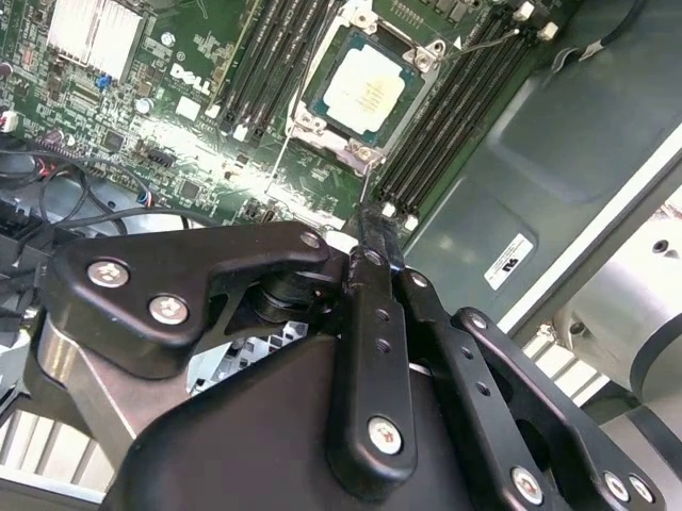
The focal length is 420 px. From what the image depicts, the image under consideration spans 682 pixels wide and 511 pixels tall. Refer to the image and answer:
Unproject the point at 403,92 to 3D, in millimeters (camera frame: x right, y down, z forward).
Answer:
(43, -108, 280)

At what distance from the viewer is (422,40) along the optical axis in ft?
0.889

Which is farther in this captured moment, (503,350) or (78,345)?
(503,350)

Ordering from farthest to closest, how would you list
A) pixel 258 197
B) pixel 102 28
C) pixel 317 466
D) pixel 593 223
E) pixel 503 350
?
1. pixel 258 197
2. pixel 102 28
3. pixel 593 223
4. pixel 503 350
5. pixel 317 466

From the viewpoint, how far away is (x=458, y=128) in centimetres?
29.6

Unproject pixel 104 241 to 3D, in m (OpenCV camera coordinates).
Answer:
(-0.043, -0.002, 0.076)

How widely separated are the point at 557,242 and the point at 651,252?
21.3 cm

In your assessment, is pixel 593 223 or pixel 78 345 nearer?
pixel 78 345

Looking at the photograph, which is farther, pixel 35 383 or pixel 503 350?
pixel 503 350

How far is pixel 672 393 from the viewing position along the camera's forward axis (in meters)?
0.302

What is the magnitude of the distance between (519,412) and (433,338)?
0.029 m

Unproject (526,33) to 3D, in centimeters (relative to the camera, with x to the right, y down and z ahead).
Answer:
(11.7, -13.7, 26.0)

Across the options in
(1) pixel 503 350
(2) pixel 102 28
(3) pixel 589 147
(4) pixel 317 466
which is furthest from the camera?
(2) pixel 102 28

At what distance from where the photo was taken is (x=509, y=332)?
19.2 centimetres

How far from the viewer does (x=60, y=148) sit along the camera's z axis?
28.9 centimetres

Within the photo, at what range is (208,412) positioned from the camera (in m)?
0.061

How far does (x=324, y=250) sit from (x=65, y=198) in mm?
273

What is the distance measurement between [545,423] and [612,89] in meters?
0.191

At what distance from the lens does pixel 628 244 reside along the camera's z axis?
346 millimetres

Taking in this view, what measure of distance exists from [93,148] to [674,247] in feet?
1.496

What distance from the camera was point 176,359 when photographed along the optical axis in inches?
2.68

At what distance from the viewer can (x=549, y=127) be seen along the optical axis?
0.809ft

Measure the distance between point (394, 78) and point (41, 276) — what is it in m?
0.244
